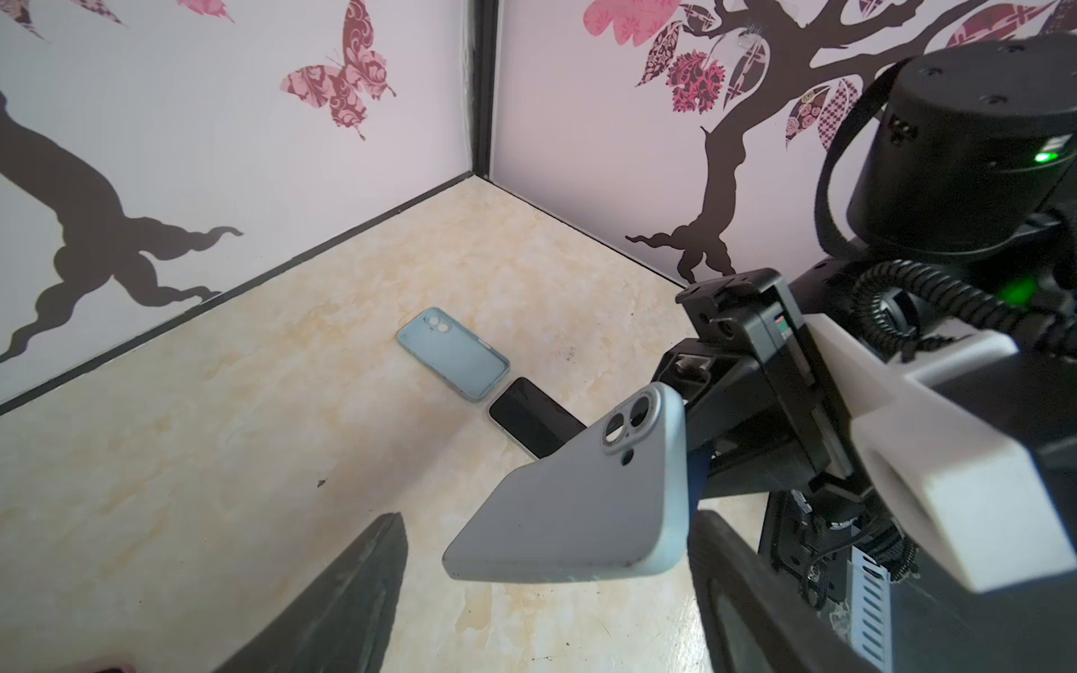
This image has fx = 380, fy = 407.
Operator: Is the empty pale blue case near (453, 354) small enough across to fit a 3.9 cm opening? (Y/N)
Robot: N
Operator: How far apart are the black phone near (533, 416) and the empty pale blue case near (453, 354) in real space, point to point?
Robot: 13.9 cm
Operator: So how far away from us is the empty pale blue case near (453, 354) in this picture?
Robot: 51.2 cm
